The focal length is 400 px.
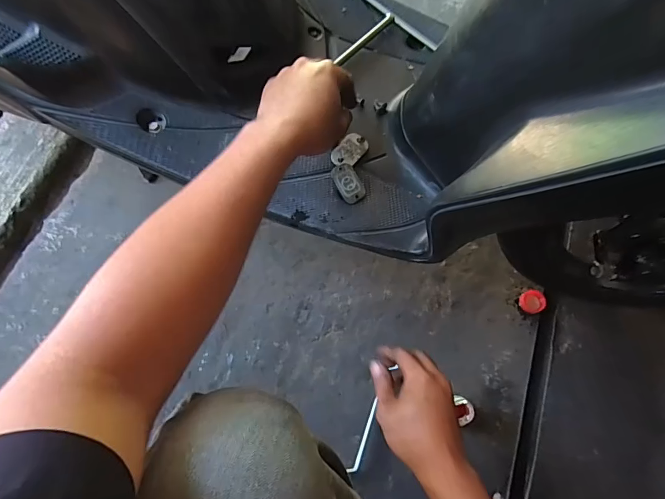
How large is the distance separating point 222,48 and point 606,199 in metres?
0.47

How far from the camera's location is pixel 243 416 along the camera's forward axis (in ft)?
0.80

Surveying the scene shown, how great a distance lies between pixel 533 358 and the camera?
65.7 centimetres

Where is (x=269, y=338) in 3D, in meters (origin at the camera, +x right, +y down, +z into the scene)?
(-0.108, 0.151, 0.676)

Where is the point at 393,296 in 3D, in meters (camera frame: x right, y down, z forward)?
(0.107, 0.082, 0.699)

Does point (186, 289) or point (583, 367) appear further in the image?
point (583, 367)

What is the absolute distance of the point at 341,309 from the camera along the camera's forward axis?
27.24 inches

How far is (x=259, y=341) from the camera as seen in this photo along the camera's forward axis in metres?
0.68

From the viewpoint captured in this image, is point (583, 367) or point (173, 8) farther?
point (583, 367)

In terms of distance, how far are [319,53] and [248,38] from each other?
12.2cm

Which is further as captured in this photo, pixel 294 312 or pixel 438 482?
pixel 294 312

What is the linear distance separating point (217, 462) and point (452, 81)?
355 millimetres

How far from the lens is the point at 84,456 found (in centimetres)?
17.3

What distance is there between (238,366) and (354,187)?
36.9 cm

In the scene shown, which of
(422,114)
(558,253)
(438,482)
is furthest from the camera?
(558,253)

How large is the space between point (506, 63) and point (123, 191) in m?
0.74

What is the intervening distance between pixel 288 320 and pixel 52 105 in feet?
1.45

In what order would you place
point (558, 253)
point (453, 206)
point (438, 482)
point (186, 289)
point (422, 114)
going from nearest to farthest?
point (186, 289) → point (453, 206) → point (438, 482) → point (422, 114) → point (558, 253)

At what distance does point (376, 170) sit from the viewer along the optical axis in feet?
1.65

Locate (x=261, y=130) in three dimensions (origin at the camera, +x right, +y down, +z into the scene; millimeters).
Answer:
(-59, -100, 333)

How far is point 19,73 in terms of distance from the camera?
1.307 feet

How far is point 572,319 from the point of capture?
679 millimetres

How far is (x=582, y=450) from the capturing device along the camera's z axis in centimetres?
61.2
